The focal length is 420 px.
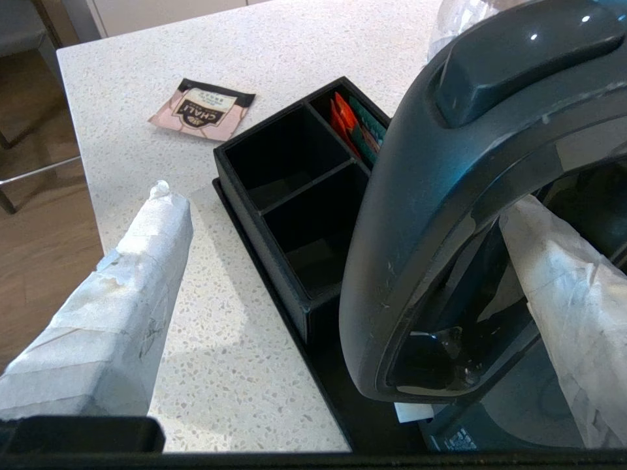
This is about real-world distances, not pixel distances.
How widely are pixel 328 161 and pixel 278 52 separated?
0.291m

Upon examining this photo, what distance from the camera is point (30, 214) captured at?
1.463 m

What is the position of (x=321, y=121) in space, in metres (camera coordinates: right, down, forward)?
(0.006, -0.085, 0.318)

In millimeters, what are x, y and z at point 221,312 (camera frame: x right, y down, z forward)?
(-67, 57, 312)

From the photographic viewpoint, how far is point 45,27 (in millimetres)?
1231

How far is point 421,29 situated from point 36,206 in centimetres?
144.5

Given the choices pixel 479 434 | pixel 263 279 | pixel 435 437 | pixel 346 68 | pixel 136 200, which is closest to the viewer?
pixel 479 434

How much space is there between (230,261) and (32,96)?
80.73 inches

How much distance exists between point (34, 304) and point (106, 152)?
104.2cm

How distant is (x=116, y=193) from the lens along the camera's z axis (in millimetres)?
394

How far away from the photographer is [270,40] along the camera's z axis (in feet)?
1.876

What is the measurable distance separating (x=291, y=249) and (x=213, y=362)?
0.101m

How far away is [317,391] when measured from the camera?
0.274 meters

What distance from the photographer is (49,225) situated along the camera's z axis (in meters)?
1.418

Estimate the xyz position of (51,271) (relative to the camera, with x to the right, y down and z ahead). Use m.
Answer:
(-0.806, 0.113, 1.301)

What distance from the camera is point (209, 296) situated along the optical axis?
32.2 centimetres

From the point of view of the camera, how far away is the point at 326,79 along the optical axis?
50.9 centimetres

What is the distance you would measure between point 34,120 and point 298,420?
1.988 metres

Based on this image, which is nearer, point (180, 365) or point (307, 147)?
point (180, 365)

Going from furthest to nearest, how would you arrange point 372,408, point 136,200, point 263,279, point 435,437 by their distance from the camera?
point 136,200
point 263,279
point 372,408
point 435,437

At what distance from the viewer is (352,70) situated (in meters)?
0.522

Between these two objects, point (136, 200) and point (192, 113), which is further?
point (192, 113)

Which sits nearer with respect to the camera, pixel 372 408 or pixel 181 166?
pixel 372 408
